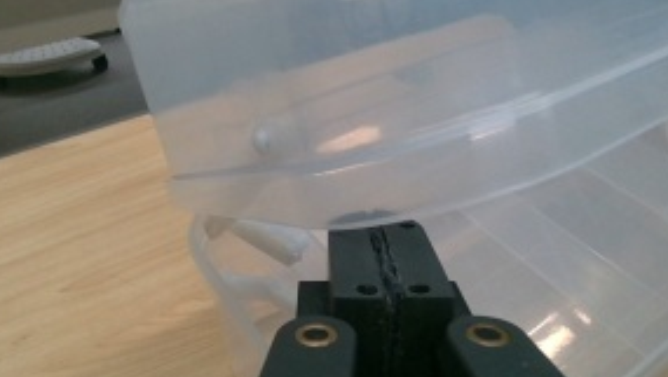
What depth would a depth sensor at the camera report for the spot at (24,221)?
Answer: 14.7 inches.
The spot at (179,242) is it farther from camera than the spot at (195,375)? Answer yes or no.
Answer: Yes.
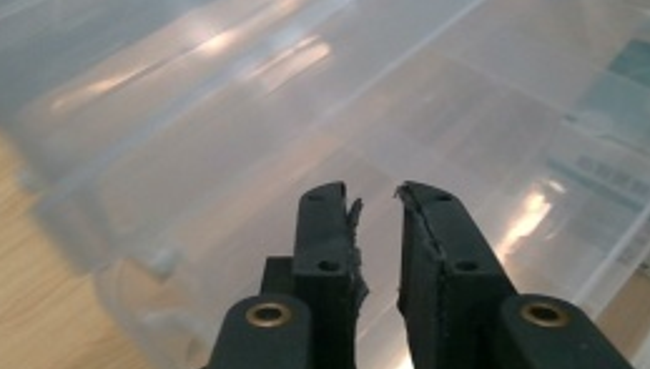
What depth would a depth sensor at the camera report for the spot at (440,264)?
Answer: 3.2 inches.
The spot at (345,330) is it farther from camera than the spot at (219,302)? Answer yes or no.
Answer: No.
